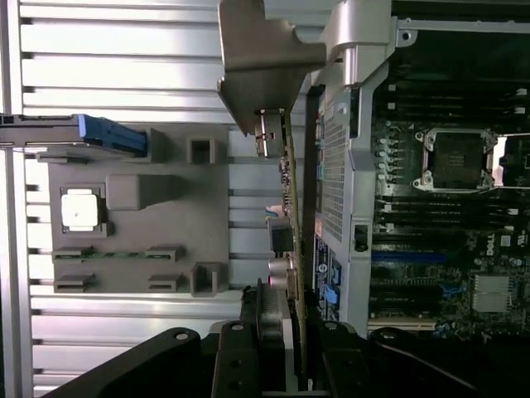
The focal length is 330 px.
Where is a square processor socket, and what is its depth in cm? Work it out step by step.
Pixel: (455, 157)
Endpoints: (422, 158), (488, 162)
Size in pixels = sqrt((488 - 422)^2 + (162 - 158)^2) = 66 px
Actual size: about 7.9 cm
Distance = focal length * actual size / size in pixels = 330 * 7.9 / 66 = 39.5 cm
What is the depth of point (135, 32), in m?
0.388
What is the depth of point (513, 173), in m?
0.382
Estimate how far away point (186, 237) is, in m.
0.402
